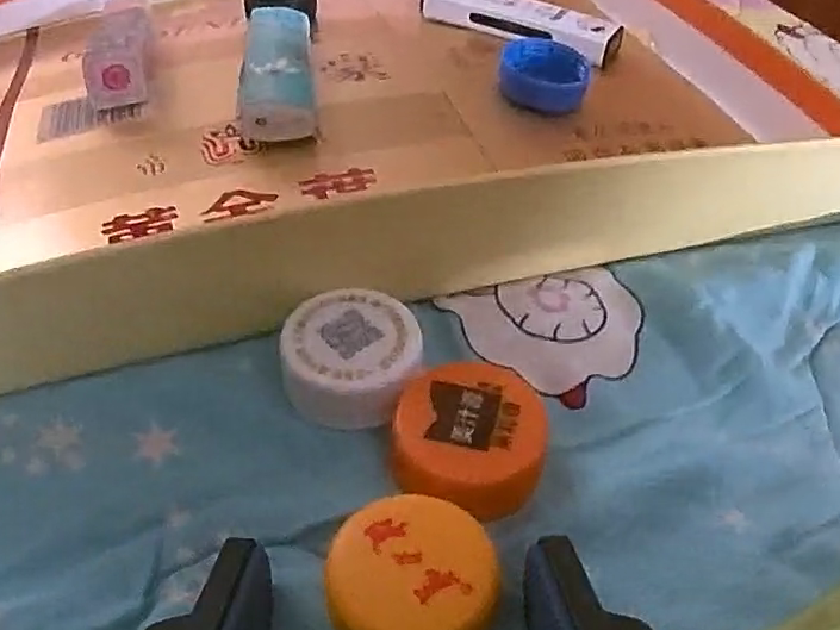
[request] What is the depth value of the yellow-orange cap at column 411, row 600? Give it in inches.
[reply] 4.4
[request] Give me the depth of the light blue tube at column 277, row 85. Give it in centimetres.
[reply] 20.4
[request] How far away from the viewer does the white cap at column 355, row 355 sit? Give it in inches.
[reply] 5.7
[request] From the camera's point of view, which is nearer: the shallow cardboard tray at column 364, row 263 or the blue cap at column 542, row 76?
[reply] shallow cardboard tray
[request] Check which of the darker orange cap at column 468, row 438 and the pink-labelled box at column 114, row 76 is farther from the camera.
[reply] pink-labelled box
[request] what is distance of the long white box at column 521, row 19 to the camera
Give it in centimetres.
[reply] 25.4
